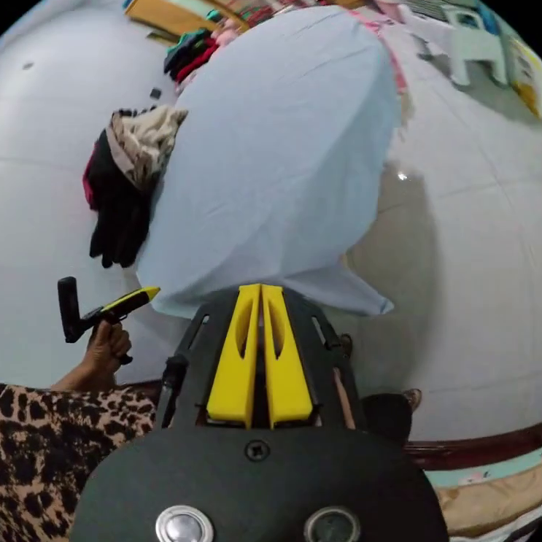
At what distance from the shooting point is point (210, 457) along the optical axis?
36mm

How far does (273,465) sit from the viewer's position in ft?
0.118

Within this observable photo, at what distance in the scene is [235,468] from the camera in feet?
0.113

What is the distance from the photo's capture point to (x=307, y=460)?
3.7 centimetres

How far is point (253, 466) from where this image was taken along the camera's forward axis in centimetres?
3.5
